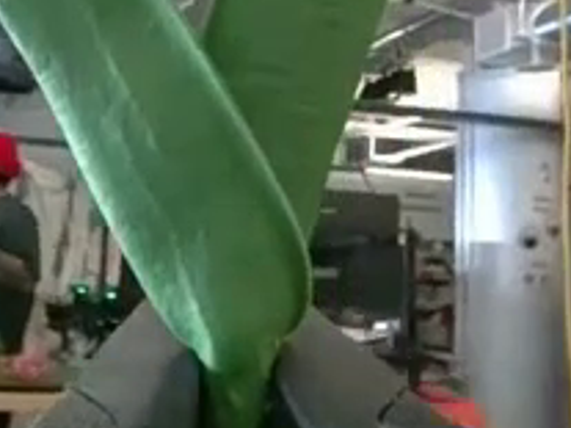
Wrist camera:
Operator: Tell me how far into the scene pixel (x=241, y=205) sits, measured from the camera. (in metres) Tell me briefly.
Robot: About 0.08m.
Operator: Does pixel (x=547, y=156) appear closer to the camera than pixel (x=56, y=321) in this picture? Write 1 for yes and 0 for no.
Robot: 0
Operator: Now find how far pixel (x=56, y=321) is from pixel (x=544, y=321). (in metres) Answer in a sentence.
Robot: It's about 3.56m.
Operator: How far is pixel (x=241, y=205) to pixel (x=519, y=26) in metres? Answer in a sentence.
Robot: It comes to 5.42m.
